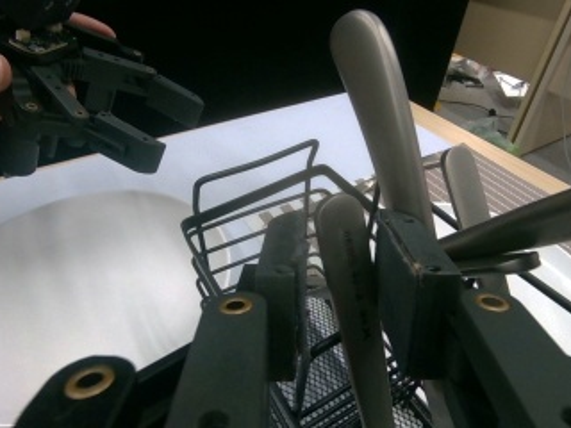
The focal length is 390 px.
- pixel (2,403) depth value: 22 centimetres
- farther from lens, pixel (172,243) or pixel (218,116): pixel (218,116)
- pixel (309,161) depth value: 42 centimetres
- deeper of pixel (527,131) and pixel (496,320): pixel (527,131)
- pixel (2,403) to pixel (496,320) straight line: 26 centimetres
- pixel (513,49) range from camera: 155 centimetres
